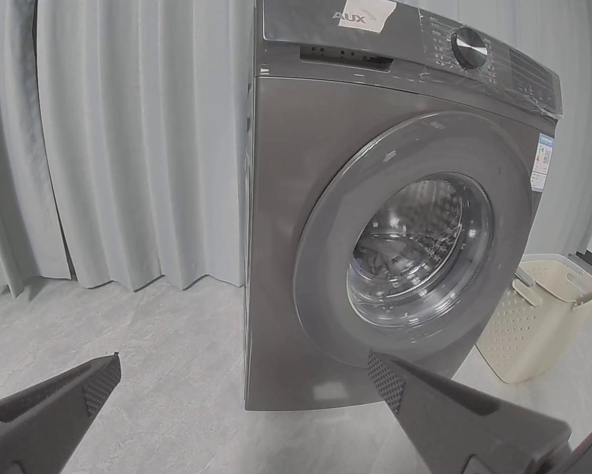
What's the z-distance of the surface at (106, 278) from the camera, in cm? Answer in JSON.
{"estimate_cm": 90.1}
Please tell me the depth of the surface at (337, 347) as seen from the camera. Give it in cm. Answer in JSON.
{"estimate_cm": 46.5}
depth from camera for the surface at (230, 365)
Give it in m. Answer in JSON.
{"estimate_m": 0.719}
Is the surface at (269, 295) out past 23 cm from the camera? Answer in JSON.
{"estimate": true}
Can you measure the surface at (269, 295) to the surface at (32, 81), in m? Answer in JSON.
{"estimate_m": 1.015}
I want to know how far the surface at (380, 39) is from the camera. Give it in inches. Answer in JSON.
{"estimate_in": 10.8}
